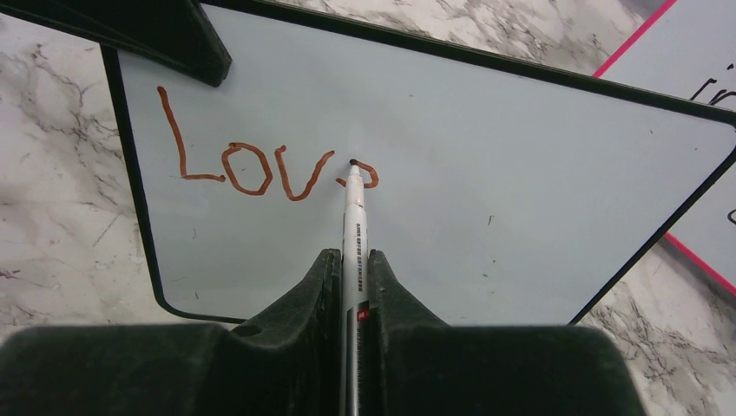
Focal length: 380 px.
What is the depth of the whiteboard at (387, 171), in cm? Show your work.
Actual size ≈ 29.5 cm
Edge pixels: (127, 157), (697, 188)
Apparent size = √((697 − 127)² + (188 − 157)²) = 571 px
Depth = focal length × actual size / apparent size = 380 × 29.5 / 571 = 19.6 cm
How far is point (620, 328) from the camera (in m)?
0.35
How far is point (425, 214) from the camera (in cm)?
20.7
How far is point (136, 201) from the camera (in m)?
0.20
